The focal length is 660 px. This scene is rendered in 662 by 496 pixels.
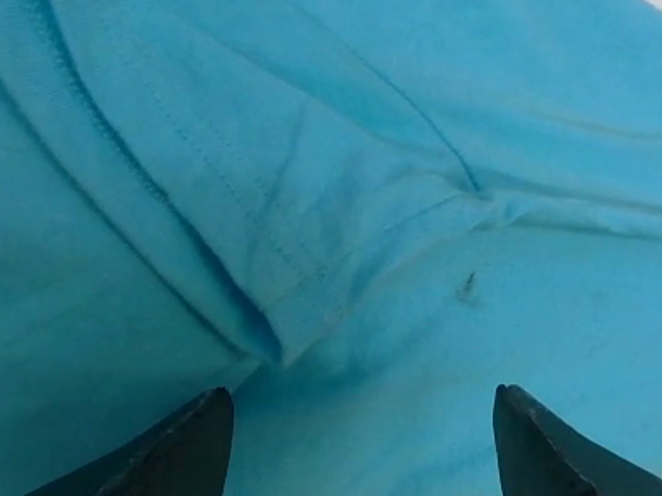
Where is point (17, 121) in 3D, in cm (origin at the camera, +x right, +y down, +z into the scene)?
(-6.4, -2.6, 14.5)

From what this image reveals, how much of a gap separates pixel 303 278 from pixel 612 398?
0.16m

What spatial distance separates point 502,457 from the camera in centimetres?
13.8

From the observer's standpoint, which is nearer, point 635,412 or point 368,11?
point 368,11

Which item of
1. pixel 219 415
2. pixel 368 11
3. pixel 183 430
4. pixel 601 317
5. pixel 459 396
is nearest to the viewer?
pixel 183 430

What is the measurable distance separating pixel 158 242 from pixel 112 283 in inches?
0.56

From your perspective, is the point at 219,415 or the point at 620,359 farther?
the point at 620,359

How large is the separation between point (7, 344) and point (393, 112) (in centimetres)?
11.6

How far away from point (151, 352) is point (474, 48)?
0.13 m

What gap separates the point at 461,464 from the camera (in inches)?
8.39

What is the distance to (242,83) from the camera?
164 mm

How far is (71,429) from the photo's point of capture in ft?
0.49

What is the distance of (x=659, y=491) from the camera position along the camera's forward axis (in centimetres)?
8.2

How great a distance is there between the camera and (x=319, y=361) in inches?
7.26

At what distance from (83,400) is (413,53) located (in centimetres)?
13.0

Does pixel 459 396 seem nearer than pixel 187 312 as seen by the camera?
No

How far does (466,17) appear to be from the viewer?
205 mm

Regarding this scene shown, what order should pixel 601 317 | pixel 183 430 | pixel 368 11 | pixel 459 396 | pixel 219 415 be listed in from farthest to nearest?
1. pixel 601 317
2. pixel 459 396
3. pixel 368 11
4. pixel 219 415
5. pixel 183 430

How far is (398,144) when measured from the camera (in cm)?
19.5

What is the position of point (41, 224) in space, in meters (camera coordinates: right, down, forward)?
(-0.061, -0.005, 0.146)

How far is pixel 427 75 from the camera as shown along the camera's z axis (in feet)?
0.66

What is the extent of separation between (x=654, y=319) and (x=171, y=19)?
21.5 centimetres

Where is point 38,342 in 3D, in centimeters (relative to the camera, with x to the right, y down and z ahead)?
(-6.2, 2.0, 14.6)
